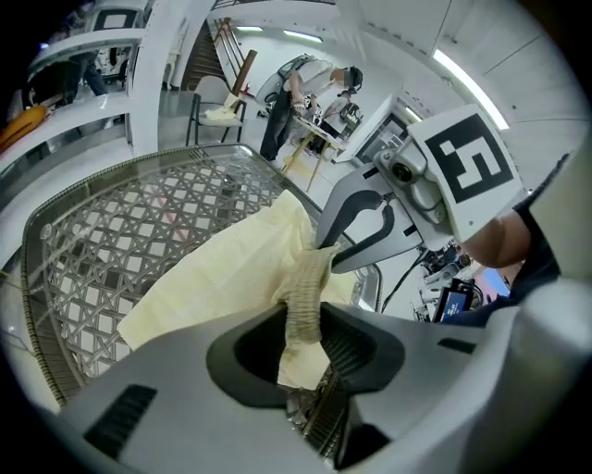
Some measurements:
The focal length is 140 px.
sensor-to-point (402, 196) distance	0.11 meters.
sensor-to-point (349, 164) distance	4.48 meters.
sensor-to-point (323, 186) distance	2.24 meters.
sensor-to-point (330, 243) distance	0.15 meters.
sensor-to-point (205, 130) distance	1.44 meters.
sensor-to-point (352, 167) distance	4.52 meters.
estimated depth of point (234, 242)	0.19 meters.
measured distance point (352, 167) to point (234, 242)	5.37 meters.
